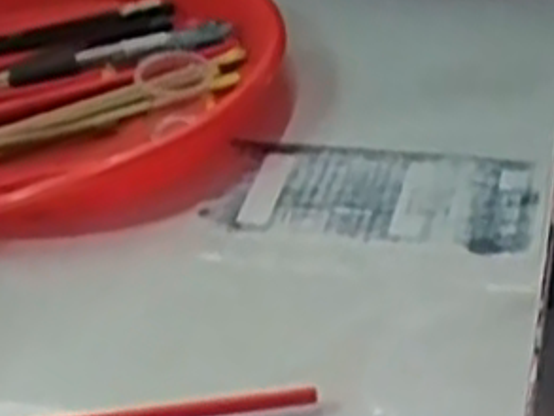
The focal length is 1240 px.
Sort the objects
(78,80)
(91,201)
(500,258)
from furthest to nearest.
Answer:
(78,80) > (91,201) > (500,258)

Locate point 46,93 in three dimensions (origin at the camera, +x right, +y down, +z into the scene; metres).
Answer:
(-0.121, -0.060, 0.656)

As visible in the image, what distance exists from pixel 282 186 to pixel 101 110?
10.8cm

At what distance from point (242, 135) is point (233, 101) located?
1.8 centimetres

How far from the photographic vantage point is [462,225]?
544mm

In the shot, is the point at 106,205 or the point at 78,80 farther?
the point at 78,80

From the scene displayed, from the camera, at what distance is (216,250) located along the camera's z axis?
1.801 feet

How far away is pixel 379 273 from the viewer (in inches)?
20.73

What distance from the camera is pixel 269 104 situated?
623 millimetres

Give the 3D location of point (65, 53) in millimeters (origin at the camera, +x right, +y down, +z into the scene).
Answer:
(-114, -83, 670)

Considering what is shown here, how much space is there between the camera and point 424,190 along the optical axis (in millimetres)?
566

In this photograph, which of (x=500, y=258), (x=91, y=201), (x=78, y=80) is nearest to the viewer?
(x=500, y=258)

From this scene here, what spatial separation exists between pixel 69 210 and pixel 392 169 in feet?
0.495

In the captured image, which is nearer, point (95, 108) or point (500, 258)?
point (500, 258)

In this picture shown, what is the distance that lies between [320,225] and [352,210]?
0.060ft

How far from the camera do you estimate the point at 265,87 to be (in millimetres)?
624

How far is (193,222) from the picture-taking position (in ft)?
1.846

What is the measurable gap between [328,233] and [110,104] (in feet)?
0.468

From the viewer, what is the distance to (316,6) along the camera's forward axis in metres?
0.756

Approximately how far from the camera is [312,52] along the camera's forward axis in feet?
2.356

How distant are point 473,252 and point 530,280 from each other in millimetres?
33

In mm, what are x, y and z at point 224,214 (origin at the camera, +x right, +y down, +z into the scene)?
(-24, 3, 562)
